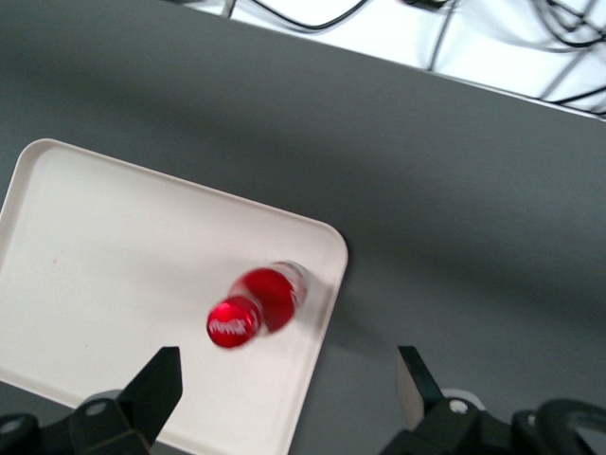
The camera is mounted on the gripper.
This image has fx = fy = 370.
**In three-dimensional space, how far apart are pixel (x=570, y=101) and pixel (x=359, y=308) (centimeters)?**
About 31.9 centimeters, straight-line.

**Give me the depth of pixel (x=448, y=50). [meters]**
That's 0.407 meters.

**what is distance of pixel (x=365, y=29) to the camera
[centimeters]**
The camera is 41.6 centimeters from pixel (x=365, y=29).

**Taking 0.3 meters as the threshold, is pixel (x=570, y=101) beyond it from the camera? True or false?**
true

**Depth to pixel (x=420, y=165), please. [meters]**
Depth: 0.381 meters.

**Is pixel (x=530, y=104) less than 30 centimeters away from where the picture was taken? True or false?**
false

